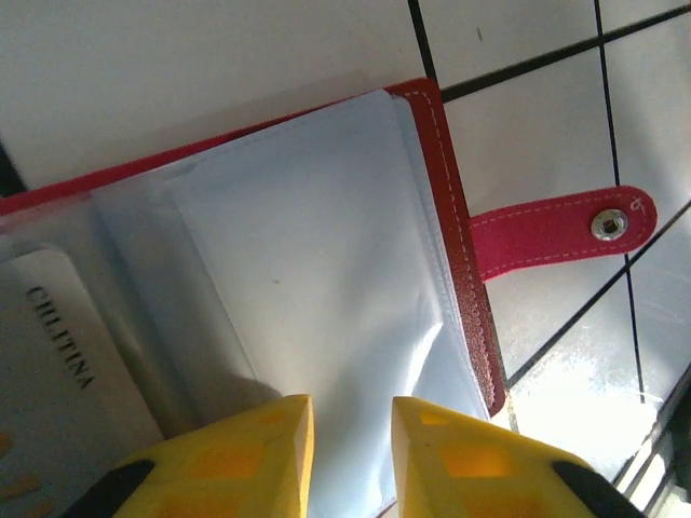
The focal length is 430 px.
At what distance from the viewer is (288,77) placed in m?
0.09

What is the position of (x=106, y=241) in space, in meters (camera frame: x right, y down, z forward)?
(-0.038, -0.003, 0.069)

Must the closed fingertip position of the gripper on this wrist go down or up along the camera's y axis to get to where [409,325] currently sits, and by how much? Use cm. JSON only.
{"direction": "up", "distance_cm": 1.8}

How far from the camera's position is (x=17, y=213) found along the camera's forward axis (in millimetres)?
64

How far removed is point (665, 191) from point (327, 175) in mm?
212

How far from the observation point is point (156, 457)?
6.5cm

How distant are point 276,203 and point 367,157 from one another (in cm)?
2.5

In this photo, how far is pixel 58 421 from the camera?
66 mm

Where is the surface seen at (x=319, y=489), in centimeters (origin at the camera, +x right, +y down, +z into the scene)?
(-0.6, 5.2, 9.6)

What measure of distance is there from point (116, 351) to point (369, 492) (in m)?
0.07

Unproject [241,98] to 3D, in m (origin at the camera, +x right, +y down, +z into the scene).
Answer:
(-0.021, -0.033, 0.087)

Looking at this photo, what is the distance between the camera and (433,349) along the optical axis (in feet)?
0.37

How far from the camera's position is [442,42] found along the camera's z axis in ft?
0.39

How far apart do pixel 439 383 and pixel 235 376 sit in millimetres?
59

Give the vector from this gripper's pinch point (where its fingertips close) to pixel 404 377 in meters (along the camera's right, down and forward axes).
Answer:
(0.014, -0.005, 0.012)

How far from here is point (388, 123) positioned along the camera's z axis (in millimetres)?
98

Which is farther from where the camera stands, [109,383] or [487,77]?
[487,77]

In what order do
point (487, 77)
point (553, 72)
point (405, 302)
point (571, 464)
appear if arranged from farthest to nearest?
point (553, 72), point (487, 77), point (405, 302), point (571, 464)

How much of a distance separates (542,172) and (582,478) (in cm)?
11.7

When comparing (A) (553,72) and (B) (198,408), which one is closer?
(B) (198,408)

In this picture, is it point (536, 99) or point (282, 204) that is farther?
point (536, 99)

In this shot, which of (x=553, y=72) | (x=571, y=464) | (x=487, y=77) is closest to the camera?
(x=571, y=464)

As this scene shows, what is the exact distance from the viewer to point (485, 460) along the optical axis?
7.1 centimetres

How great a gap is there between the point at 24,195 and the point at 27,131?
0.035ft

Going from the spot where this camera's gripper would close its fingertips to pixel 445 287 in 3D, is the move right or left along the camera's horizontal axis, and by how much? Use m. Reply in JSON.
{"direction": "right", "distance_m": 0.026}

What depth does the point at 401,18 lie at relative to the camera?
0.358 ft

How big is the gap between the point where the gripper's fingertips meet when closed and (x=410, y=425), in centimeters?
2.1
